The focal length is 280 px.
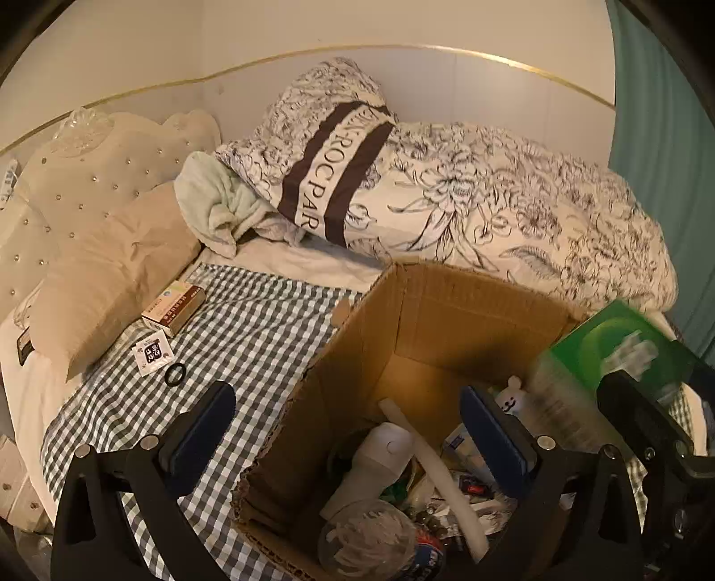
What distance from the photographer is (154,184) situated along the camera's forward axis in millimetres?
958

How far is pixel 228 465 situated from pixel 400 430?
19.2cm

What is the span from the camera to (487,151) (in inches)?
18.63

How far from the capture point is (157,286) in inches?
17.14

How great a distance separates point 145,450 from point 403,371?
31.4 centimetres

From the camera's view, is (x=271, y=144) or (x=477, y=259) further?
(x=271, y=144)

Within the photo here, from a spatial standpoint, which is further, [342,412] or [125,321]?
[125,321]

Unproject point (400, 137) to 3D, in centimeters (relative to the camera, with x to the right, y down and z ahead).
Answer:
(10.3, -32.7, 45.3)

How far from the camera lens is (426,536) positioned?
0.135 metres

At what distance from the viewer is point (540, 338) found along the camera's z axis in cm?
24.1

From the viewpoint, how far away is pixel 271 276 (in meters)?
0.492

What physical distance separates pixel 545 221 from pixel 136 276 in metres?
0.754

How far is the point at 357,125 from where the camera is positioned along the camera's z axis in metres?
0.433

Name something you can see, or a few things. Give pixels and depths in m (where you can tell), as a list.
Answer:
- black ring (175, 373)
- open cardboard box (469, 286): 0.256 m
- clear dental floss jar (371, 536)
- small medicine packet (153, 353): 0.347 m

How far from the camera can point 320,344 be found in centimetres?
37.8

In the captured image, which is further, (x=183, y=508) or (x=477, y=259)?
(x=477, y=259)

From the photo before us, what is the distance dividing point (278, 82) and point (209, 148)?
1.745ft

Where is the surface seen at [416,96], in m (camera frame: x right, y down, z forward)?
(0.285, -0.854, 0.854)
